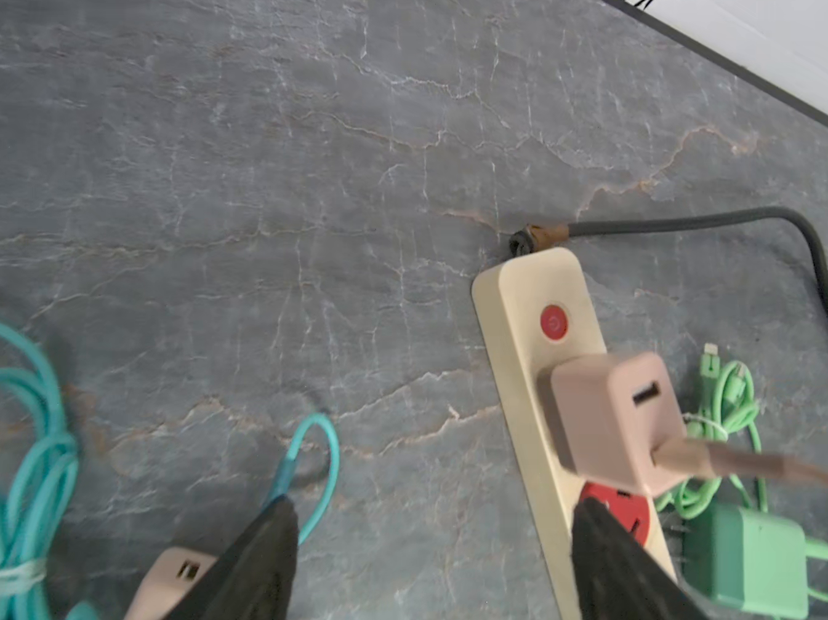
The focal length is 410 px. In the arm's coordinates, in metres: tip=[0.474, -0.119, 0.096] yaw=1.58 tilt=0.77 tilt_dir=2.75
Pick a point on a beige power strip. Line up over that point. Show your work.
Beige power strip: pixel (541, 329)
Going straight down, the gripper lands at: (363, 449)
Offset right in the picture ≈ 0.072 m
Offset up in the picture ≈ 0.046 m
Picture right, in the arm's axes = (cos(yaw), sin(yaw)) = (cos(1.58), sin(1.58)) = (-0.009, 1.000)
Picture up, in the arm's axes = (-sin(yaw), cos(yaw)) = (-1.000, -0.009)
Move = offset right * picture right + offset up * picture up = 0.072 * (-0.009, 1.000) + 0.046 * (-1.000, -0.009) = (-0.047, 0.072) m
Target = tip + move = (0.474, -0.119) + (-0.047, 0.072) = (0.427, -0.047) m
Length of the move = sqrt((-0.047)^2 + 0.072^2) = 0.086 m
Lined up before the move (within 0.02 m)? 0.086 >= 0.02, so no
